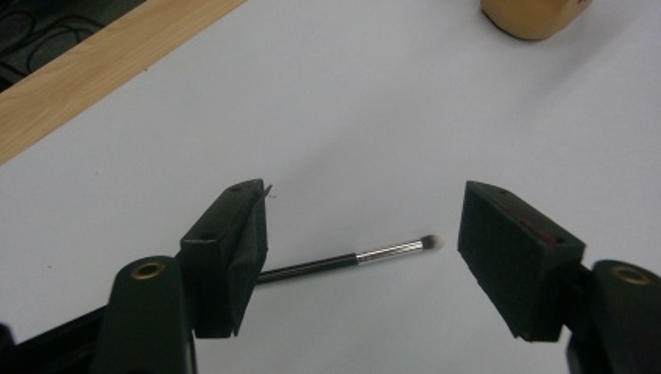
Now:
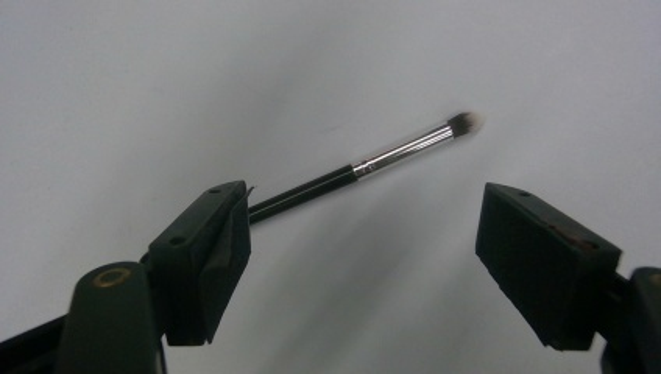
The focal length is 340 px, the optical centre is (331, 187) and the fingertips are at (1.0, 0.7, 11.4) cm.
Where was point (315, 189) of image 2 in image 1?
[327, 264]
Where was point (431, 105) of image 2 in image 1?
[410, 227]
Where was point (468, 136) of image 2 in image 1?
[433, 250]
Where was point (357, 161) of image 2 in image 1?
[360, 251]
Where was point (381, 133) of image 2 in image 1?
[378, 237]
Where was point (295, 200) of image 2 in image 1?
[311, 269]
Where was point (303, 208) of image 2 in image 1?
[315, 276]
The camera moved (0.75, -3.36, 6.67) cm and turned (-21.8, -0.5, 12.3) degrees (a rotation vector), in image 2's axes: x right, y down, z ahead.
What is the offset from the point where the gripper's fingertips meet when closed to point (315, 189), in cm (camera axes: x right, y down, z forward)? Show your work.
Match in image 1: (327, 264)
Lens distortion: small
Without the rotation = (327, 264) rotated by (21.8, 0.5, -12.3) degrees = (332, 133)
Parallax in y = 133 - 189 = -56 px
Pixels from centre = 133 - 187 = -54 px
Depth = (focal length × move down - pixels from centre × move ahead) / parallax = (340 × (-3.36) - (-54) × 6.67) / (-56) = (-1142.4 - (-360.18)) / (-56) = -782.22 / (-56) = 14.0 cm
Right of the camera = (x - centre x) × depth / focal length = (315 - 331) × 14.0 / 340 = -0.7 cm
Down from the camera = (y - centre y) × depth / focal length = (189 - 187) × 14.0 / 340 = 0.1 cm
From the fingertips = (right, down, depth) - fingertips = (-0.7, 0.1, 14.0) - (1.0, 0.7, 11.4) = (-1.7, -0.6, 2.6) cm
Is that point where the fingertips would close? no
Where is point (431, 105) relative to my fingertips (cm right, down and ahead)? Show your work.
Match in image 1: (410, 227)
Lens distortion: small
Without the rotation = (410, 227) rotated by (21.8, 0.5, -12.3) degrees = (409, 77)
Parallax in y = 77 - 105 = -28 px
Pixels from centre = 77 - 187 = -110 px
Depth = (focal length × move down - pixels from centre × move ahead) / parallax = (340 × (-3.36) - (-110) × 6.67) / (-28) = (-1142.4 - (-733.7)) / (-28) = -408.7 / (-28) = 14.6 cm
Right of the camera = (x - centre x) × depth / focal length = (431 - 331) × 14.6 / 340 = 4.3 cm
Down from the camera = (y - centre y) × depth / focal length = (105 - 187) × 14.6 / 340 = -3.5 cm
From the fingertips = (right, down, depth) - fingertips = (4.3, -3.5, 14.6) - (1.0, 0.7, 11.4) = (3.3, -4.2, 3.2) cm
Is that point where the fingertips would close? no
